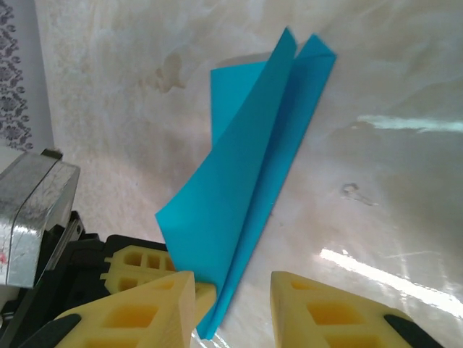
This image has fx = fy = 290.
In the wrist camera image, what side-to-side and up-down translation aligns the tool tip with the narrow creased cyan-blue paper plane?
Right 0.5 in / up 1.9 in

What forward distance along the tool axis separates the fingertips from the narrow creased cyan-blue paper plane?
2.0 in

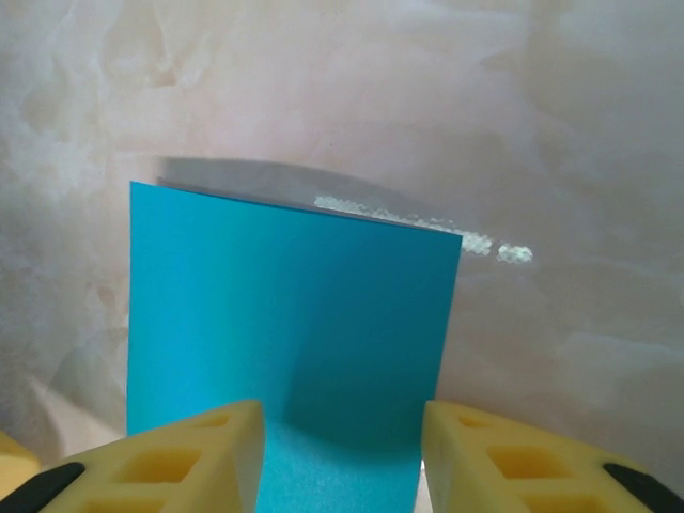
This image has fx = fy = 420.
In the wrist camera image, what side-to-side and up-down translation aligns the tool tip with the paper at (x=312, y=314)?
Left 0.3 in / up 0.6 in

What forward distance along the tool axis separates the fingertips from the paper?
0.8 in

